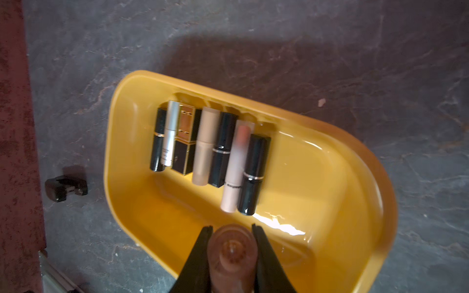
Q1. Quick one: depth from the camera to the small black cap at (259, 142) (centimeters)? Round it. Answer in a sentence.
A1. Looking through the camera, the small black cap at (259, 142) is about 15 cm away.

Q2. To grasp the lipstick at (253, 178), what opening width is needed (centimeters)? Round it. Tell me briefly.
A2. The true width of the lipstick at (253, 178) is 2 cm.

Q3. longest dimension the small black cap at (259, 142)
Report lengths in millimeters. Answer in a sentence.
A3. The length of the small black cap at (259, 142) is about 36 mm.

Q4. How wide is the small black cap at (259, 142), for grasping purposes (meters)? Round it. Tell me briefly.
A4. The small black cap at (259, 142) measures 0.02 m across.

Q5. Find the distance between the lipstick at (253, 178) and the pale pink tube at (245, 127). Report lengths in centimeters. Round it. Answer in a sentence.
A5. The distance from the lipstick at (253, 178) to the pale pink tube at (245, 127) is 5 cm.

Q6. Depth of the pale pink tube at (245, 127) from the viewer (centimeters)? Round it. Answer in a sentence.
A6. The pale pink tube at (245, 127) has a depth from the camera of 16 cm.

